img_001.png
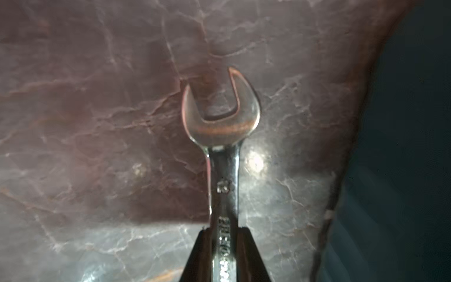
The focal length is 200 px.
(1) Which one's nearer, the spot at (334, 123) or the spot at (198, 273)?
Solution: spot at (198, 273)
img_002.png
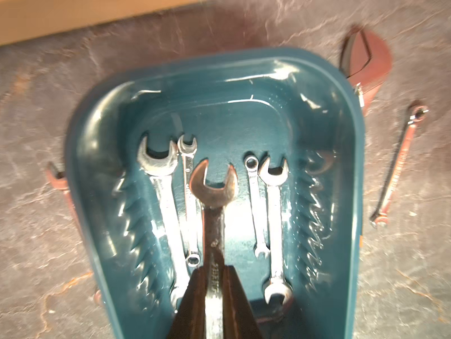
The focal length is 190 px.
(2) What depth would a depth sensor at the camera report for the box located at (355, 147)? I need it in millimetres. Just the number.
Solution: 111
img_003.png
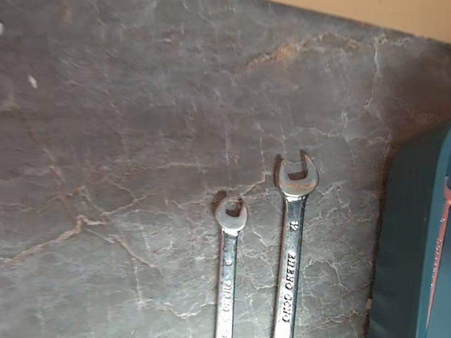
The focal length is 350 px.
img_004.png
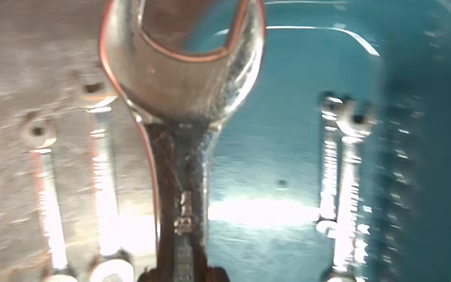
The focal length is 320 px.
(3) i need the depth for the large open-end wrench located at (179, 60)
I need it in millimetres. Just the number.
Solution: 72
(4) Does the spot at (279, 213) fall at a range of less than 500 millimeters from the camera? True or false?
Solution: True.
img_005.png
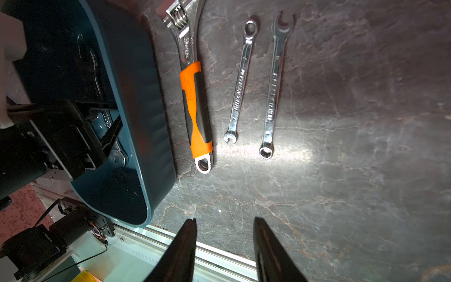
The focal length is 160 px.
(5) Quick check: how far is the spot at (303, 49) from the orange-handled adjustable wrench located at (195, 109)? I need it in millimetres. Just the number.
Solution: 111
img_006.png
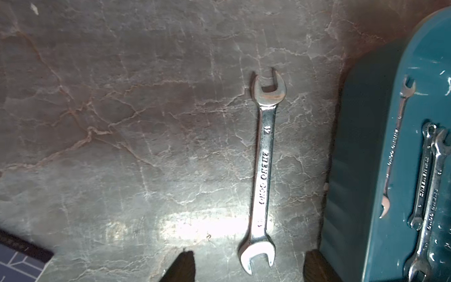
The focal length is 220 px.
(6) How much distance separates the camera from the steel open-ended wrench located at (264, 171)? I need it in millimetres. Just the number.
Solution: 174
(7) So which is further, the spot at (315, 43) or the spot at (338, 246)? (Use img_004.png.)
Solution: spot at (338, 246)
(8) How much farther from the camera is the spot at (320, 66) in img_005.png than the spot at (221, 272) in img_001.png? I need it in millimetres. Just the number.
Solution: 37
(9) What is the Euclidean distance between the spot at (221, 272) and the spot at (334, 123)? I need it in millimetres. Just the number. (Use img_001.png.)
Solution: 82
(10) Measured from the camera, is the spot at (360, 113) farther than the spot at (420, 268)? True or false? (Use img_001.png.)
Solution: True.
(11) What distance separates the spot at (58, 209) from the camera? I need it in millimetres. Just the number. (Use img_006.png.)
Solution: 161
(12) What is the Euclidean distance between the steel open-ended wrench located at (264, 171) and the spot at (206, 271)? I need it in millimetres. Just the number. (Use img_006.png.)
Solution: 86
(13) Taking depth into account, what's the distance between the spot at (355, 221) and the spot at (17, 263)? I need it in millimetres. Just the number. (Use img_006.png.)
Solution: 210
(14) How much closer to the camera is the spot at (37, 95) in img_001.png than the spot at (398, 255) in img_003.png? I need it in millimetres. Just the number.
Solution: 107
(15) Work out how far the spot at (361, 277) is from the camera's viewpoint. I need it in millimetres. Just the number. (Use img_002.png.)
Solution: 215
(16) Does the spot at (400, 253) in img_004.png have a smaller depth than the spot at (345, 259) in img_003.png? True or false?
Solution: False.
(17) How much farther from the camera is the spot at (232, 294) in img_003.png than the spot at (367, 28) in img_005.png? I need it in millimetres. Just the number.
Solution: 93
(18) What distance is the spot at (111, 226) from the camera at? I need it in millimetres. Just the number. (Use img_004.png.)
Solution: 226
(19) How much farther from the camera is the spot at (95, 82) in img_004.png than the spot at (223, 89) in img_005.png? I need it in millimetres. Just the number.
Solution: 38
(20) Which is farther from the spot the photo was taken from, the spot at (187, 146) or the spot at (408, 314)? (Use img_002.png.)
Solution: spot at (408, 314)
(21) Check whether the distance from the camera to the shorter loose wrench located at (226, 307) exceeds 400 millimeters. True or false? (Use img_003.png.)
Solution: False.
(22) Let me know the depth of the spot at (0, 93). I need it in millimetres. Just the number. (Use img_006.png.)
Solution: 147
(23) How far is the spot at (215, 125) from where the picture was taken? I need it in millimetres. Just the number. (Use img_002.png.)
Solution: 160
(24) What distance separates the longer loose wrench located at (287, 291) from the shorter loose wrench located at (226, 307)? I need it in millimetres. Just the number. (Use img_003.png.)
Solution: 38
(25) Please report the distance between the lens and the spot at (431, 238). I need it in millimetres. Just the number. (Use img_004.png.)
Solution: 228
